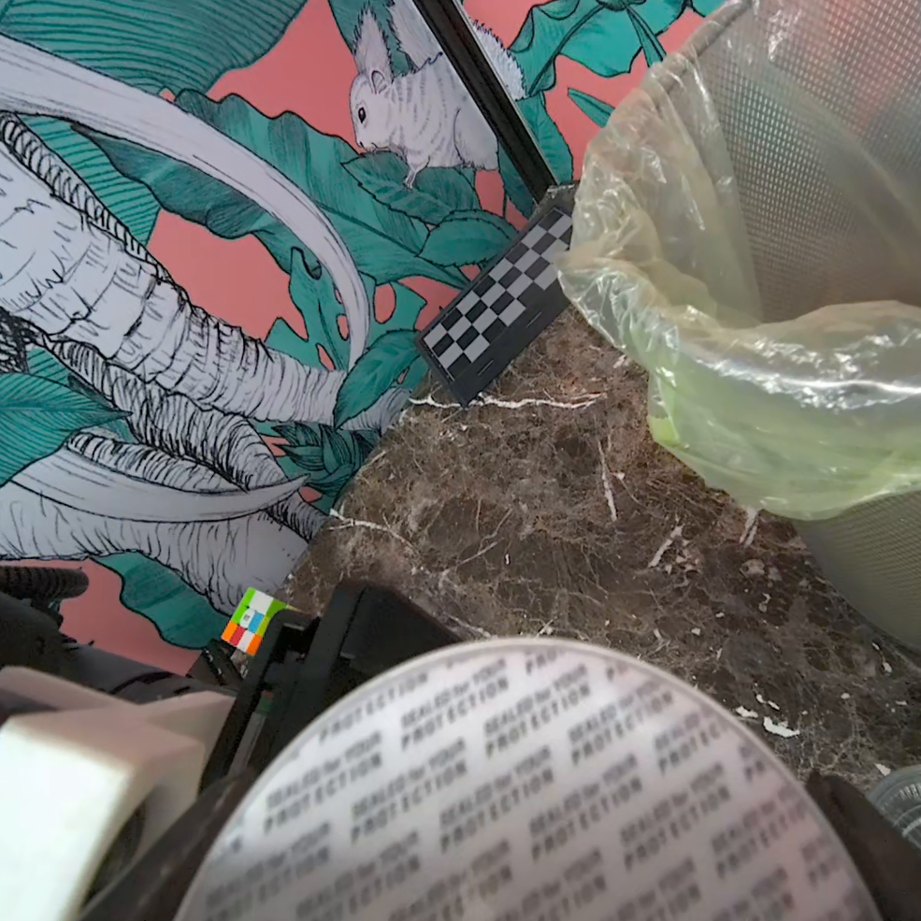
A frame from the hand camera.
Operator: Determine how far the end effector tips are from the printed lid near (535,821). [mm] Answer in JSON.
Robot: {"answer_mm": 27}
